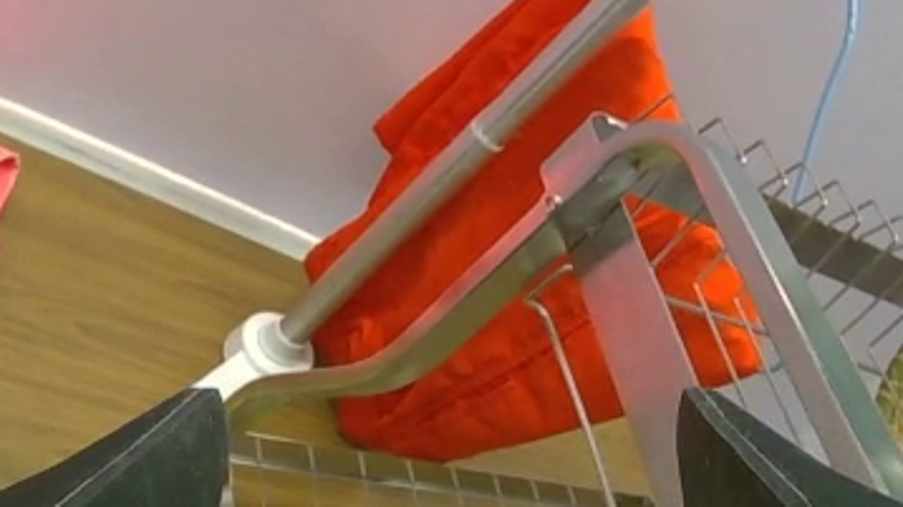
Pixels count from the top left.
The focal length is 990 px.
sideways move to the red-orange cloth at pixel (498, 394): Right 11 millimetres.
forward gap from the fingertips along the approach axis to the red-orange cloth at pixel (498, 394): 250 millimetres.
